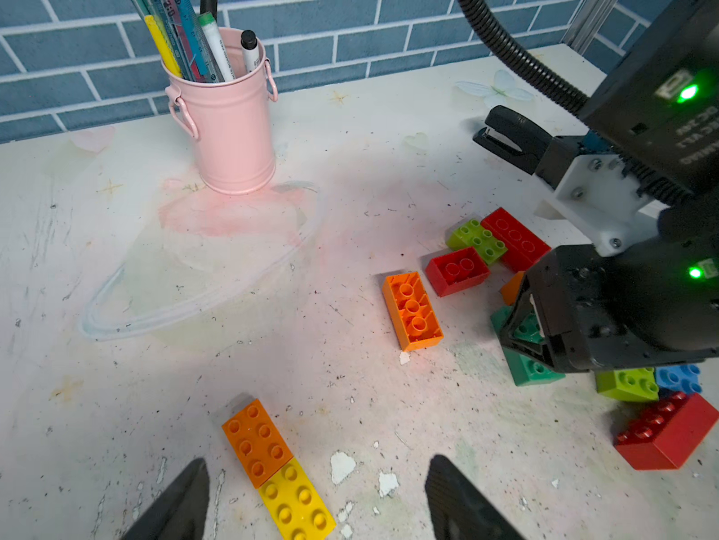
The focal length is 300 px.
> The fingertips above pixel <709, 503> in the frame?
yes
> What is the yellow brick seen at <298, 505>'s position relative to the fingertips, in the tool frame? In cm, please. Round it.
left 1 centimeter / down 12 centimeters / forward 6 centimeters
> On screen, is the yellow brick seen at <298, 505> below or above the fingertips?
below
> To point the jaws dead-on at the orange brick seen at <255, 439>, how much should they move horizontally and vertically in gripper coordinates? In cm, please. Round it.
left 5 centimeters / down 10 centimeters
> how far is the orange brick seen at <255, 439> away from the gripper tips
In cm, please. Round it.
14 centimeters
